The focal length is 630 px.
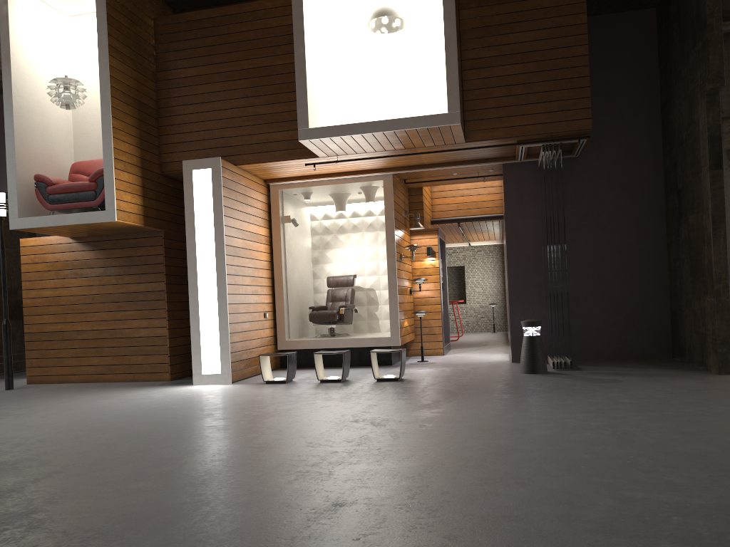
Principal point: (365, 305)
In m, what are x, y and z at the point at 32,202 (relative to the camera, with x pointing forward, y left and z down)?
(8.72, 4.59, -1.42)

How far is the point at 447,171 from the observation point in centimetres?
1011

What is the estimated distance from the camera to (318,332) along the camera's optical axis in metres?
11.8

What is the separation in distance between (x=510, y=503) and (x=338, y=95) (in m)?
7.63

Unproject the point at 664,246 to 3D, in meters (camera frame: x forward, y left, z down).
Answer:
(9.12, -4.33, -0.84)

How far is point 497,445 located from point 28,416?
16.2ft

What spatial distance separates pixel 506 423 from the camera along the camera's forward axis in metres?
4.99

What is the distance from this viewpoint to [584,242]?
9362 mm

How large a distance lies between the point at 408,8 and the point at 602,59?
2945 millimetres

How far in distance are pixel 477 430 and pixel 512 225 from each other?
545 cm

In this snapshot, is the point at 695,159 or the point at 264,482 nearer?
the point at 264,482

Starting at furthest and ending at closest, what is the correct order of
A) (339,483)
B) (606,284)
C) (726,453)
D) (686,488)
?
(606,284) → (726,453) → (339,483) → (686,488)

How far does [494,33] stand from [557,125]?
148 centimetres

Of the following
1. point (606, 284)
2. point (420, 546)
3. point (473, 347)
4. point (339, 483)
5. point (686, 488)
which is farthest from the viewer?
point (473, 347)

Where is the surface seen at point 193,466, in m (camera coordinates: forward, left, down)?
(4.08, 1.11, 1.04)

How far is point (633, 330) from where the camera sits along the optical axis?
30.3 feet

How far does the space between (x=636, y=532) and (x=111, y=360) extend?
27.8ft

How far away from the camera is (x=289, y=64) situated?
8837 mm

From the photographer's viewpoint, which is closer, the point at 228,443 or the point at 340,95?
the point at 228,443

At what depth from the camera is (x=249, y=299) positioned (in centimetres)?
929

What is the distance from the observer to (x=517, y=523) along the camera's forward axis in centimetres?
277

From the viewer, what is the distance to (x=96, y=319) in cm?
953

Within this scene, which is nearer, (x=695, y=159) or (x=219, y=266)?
(x=695, y=159)
